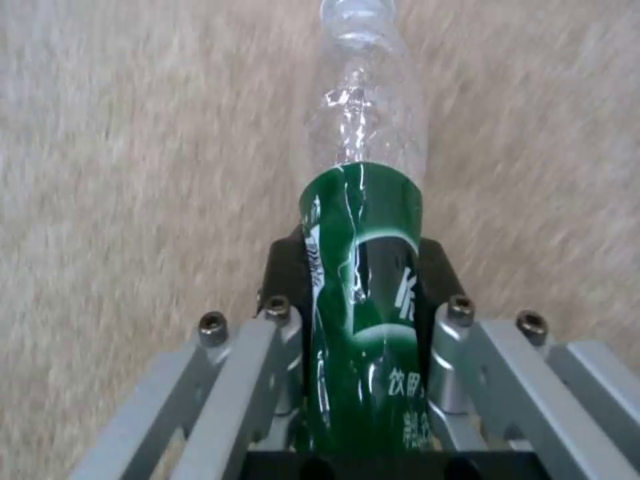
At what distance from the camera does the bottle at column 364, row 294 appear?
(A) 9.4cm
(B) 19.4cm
(A) 9.4cm
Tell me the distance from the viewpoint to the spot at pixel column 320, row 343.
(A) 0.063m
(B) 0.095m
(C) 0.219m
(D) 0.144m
(B) 0.095m
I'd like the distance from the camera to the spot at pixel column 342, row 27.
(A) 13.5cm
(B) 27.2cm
(A) 13.5cm
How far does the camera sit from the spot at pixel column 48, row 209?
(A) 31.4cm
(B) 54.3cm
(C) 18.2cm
(C) 18.2cm
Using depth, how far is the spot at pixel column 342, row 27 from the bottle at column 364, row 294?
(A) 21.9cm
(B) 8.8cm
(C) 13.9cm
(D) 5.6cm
(B) 8.8cm
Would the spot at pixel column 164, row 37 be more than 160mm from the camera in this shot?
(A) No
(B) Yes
(B) Yes
